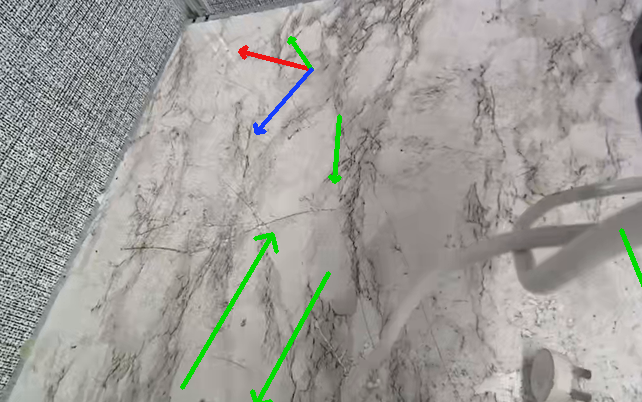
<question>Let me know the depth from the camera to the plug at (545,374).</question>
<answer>Looking through the camera, the plug at (545,374) is about 30.6 cm away.</answer>
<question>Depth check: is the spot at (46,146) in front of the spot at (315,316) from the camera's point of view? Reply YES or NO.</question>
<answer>NO</answer>
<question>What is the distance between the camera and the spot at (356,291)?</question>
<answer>The spot at (356,291) has a depth from the camera of 38.2 cm.</answer>
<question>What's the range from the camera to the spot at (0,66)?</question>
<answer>The depth of the spot at (0,66) is 48.0 cm.</answer>
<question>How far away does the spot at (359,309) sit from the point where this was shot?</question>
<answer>The spot at (359,309) sits 37.4 cm from the camera.</answer>
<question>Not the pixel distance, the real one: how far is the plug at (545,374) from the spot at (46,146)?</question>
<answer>The distance separating the plug at (545,374) and the spot at (46,146) is roughly 59.0 cm.</answer>
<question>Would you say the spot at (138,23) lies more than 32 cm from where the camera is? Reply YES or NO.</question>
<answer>YES</answer>
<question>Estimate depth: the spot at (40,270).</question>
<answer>The camera sees the spot at (40,270) at a depth of 52.2 cm.</answer>
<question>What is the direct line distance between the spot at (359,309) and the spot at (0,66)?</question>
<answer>Straight-line distance, the spot at (359,309) to the spot at (0,66): 48.9 cm.</answer>
